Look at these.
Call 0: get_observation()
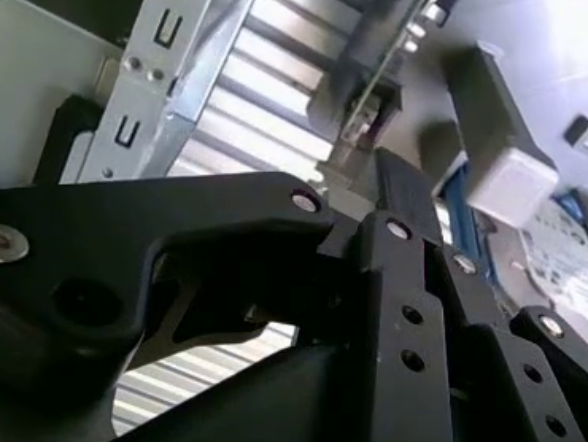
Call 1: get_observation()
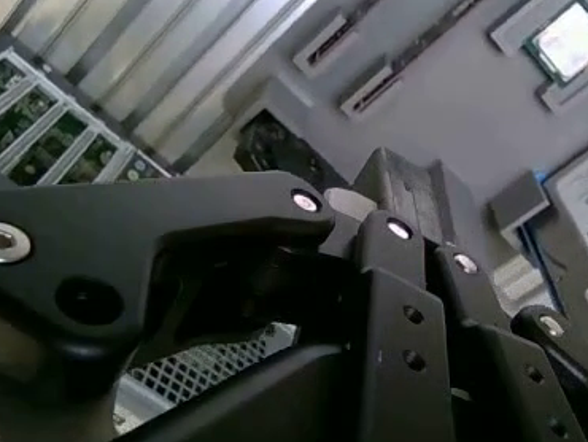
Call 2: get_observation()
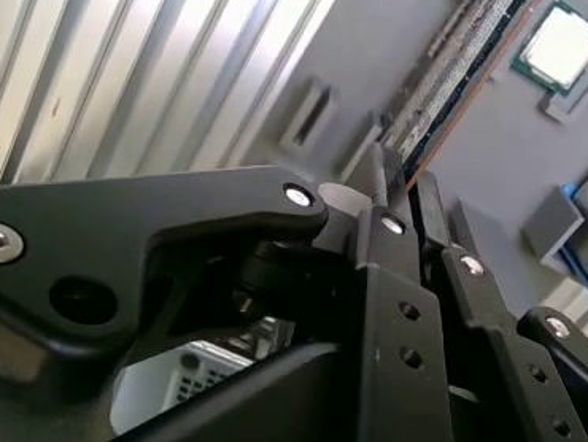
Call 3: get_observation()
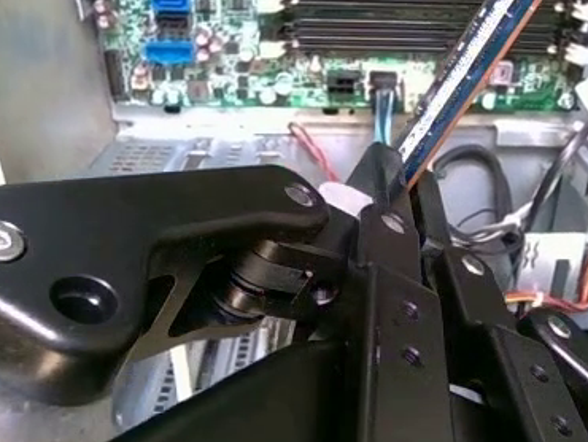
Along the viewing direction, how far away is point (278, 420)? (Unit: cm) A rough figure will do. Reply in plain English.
Approximately 7 centimetres.
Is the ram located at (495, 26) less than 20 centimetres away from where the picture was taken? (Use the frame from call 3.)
yep
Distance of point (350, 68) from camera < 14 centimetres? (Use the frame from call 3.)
nope
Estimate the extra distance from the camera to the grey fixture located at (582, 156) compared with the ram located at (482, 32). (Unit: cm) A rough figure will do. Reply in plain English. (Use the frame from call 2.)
It's 20 centimetres deeper.
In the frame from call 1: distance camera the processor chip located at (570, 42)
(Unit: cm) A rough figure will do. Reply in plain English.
Roughly 32 centimetres from the viewpoint.
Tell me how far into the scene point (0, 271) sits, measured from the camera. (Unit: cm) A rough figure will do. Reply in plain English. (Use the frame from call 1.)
7 centimetres or so.
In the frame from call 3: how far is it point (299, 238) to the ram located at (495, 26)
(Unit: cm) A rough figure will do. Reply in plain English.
About 7 centimetres.
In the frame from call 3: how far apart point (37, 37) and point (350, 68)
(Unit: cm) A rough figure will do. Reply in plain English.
Best guess: 14 centimetres.
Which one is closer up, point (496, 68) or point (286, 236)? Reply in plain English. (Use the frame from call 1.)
The nearer one is point (286, 236).
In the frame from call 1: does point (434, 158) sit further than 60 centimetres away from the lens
nope
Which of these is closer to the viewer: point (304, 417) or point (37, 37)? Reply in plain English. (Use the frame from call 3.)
Point (304, 417) is the nearer one.
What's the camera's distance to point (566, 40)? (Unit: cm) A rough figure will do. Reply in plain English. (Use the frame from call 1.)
Maybe 32 centimetres.
